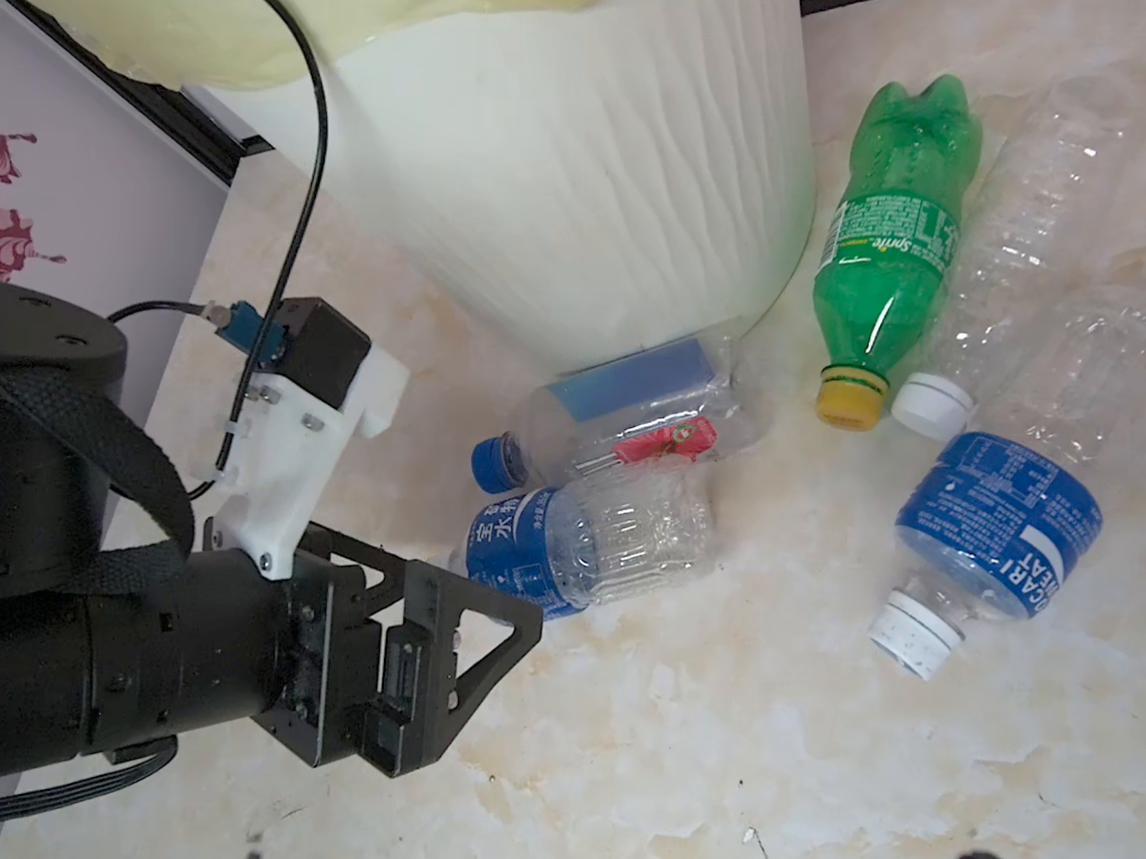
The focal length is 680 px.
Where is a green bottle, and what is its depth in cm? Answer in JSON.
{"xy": [919, 136], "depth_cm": 32.0}
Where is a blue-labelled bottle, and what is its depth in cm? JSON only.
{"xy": [1000, 525], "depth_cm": 25.2}
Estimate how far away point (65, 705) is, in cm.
18.9
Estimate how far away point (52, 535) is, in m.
0.17
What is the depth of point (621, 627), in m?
0.37
